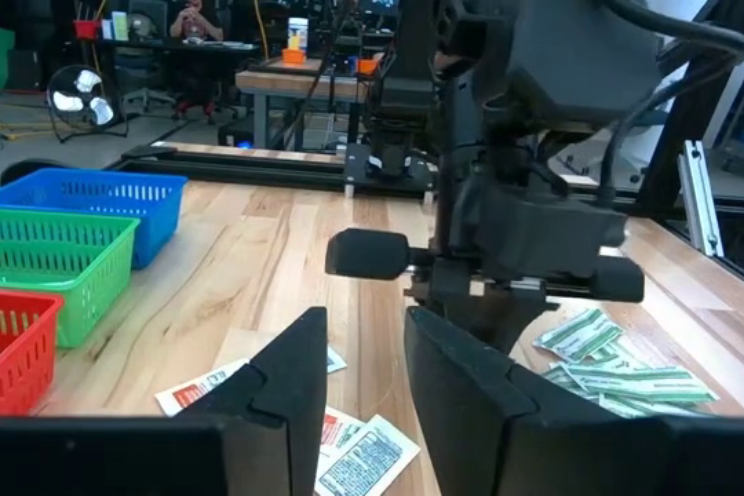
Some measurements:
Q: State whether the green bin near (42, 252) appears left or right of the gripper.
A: left
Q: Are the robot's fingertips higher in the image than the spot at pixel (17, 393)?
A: yes
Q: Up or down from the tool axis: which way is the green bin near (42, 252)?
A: down
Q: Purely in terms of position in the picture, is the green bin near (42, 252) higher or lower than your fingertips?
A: higher
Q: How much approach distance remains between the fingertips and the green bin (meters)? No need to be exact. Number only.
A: 0.25
